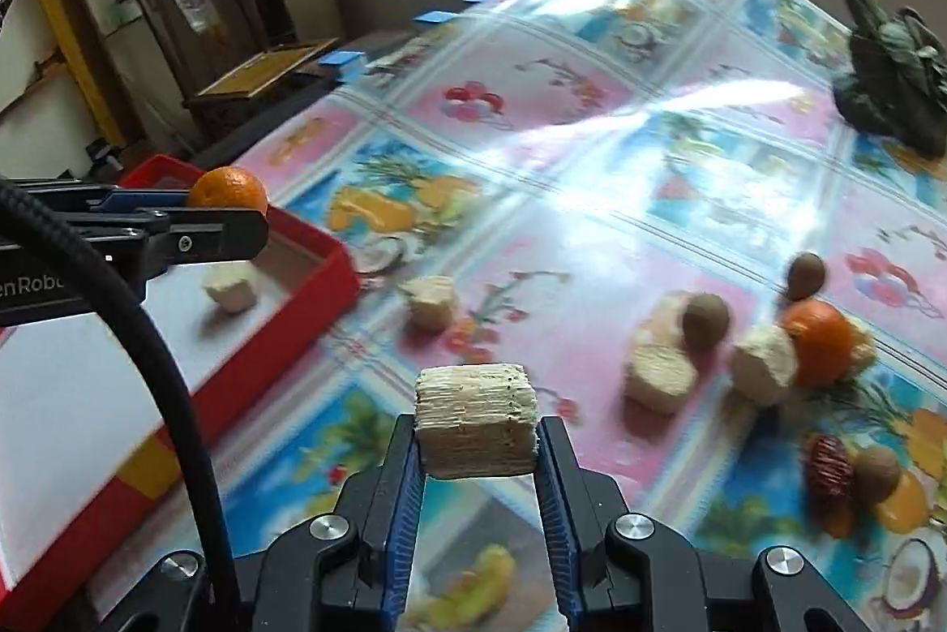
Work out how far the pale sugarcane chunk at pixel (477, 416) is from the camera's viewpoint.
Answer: It's 112 mm away.
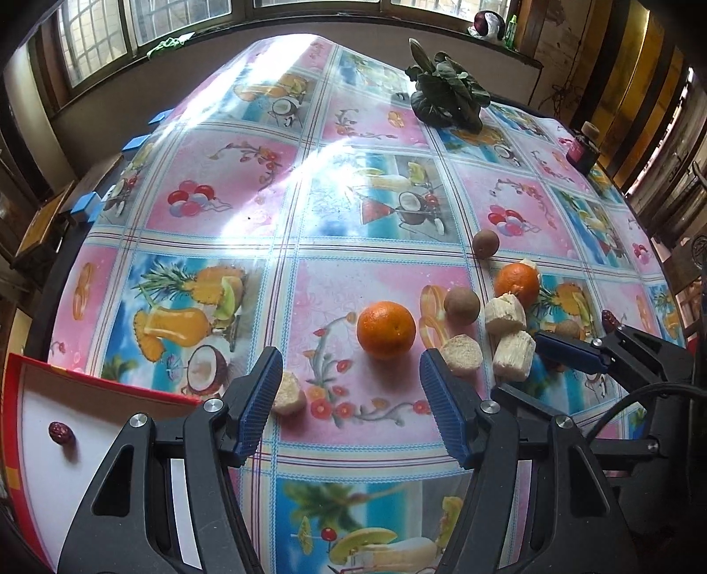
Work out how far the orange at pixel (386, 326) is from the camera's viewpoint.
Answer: It's 142 mm away.
